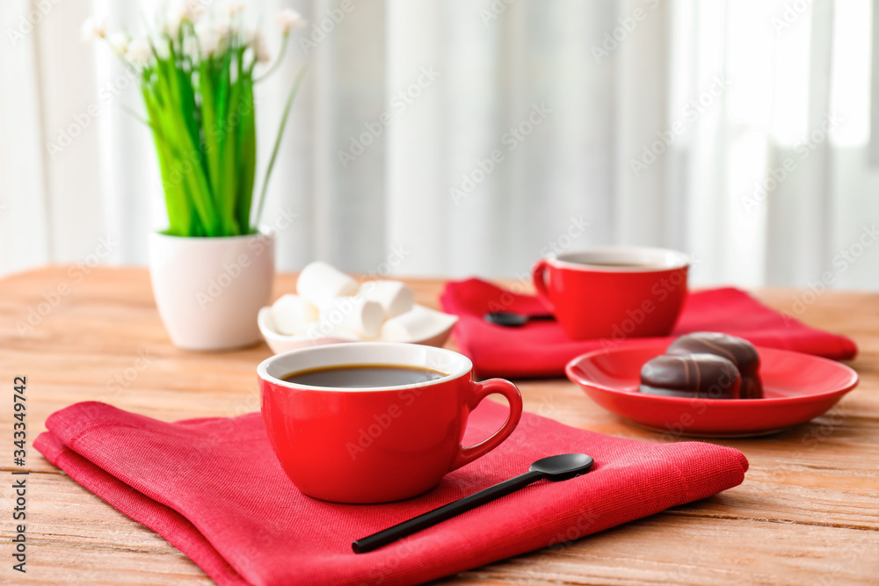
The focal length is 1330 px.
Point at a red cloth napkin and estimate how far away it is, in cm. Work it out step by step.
Location: (559, 349)
Edge pixels: (454, 331), (847, 338)
Size in pixels = sqrt((847 - 454)**2 + (338 - 331)**2) = 393 px
Physical size ~ 25.3 cm
Depth = focal length * physical size / size in pixels = 1330 * 25.3 / 393 = 85.6 cm
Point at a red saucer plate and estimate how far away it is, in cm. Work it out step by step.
Location: (715, 416)
Edge pixels: (568, 377), (853, 387)
Size in pixels = sqrt((853 - 568)**2 + (387 - 377)**2) = 285 px
Physical size ~ 14.4 cm
Depth = focal length * physical size / size in pixels = 1330 * 14.4 / 285 = 67.2 cm
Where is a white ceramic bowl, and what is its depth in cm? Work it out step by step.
Location: (308, 341)
Edge pixels: (264, 336), (448, 336)
Size in pixels = 448 - 264 = 184 px
Physical size ~ 10.7 cm
Depth = focal length * physical size / size in pixels = 1330 * 10.7 / 184 = 77.3 cm
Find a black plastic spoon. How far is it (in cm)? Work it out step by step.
Location: (481, 497)
Edge pixels: (352, 548), (588, 457)
Size in pixels = sqrt((588 - 352)**2 + (548 - 457)**2) = 253 px
Physical size ~ 10.8 cm
Depth = focal length * physical size / size in pixels = 1330 * 10.8 / 253 = 56.8 cm
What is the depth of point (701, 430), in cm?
66.3
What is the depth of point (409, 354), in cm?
60.7
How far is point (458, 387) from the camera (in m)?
0.573
